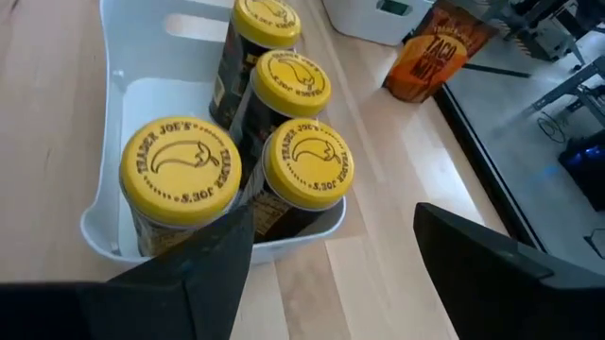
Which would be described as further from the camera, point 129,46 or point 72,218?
point 129,46

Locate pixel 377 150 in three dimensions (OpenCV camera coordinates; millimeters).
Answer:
(84, -22, 348)

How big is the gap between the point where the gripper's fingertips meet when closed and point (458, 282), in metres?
0.04

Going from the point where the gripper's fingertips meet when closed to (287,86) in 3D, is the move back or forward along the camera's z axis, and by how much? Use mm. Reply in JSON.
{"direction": "forward", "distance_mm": 65}

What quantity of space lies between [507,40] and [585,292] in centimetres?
406.2

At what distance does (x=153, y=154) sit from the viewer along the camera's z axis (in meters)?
0.12

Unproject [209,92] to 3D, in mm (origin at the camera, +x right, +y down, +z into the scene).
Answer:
(-90, -74, 293)

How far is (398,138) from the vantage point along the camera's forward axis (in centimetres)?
37.2

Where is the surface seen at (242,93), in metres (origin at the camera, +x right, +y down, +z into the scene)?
(-0.047, -0.058, 0.236)

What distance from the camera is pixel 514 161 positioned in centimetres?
206.9

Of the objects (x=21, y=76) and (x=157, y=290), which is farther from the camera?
(x=21, y=76)

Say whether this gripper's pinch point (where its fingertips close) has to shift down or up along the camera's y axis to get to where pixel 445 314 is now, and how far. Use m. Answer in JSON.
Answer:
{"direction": "down", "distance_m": 0.021}

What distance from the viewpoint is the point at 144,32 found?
0.793ft

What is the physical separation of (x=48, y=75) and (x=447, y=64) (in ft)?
1.33

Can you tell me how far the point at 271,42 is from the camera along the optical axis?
20.3 cm

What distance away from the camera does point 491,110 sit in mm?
2308

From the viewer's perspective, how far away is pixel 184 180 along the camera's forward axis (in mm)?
126

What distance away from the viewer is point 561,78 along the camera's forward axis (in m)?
3.19

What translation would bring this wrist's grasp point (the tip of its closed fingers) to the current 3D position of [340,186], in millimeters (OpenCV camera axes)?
(9, -10, 47)

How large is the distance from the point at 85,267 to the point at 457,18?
1.330 feet

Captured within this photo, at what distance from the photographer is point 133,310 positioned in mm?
38

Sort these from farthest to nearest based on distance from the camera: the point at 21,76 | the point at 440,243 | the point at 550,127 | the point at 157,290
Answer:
the point at 550,127
the point at 21,76
the point at 440,243
the point at 157,290

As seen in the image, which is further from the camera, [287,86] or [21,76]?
[21,76]

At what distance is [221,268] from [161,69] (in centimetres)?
25.4

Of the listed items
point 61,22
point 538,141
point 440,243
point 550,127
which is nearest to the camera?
point 440,243

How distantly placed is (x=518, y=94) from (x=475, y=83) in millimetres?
525

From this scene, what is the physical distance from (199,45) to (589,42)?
457.2 cm
